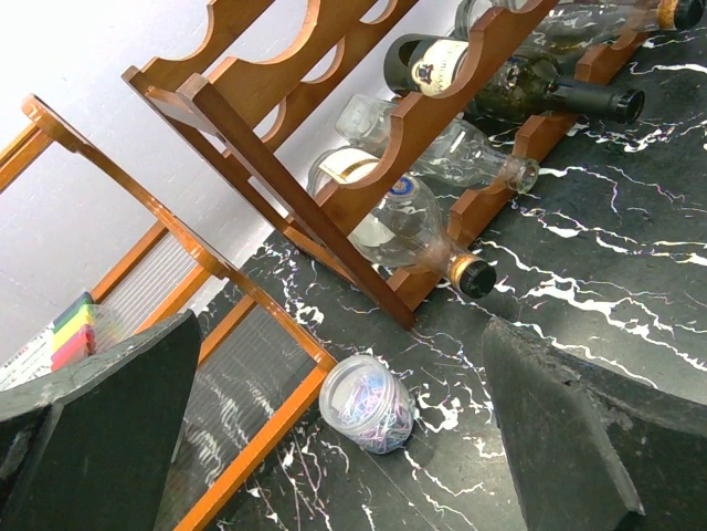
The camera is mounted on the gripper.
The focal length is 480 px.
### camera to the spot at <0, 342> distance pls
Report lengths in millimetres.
Its depth is about 546 millimetres.

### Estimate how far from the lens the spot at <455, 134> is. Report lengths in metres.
I'd say 0.451 metres.

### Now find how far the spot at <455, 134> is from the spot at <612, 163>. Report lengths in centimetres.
Roughly 13.8 centimetres.

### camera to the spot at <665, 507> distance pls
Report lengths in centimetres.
I'd estimate 6.5 centimetres.

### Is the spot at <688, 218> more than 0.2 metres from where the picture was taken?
Yes

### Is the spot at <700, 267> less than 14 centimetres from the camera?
No

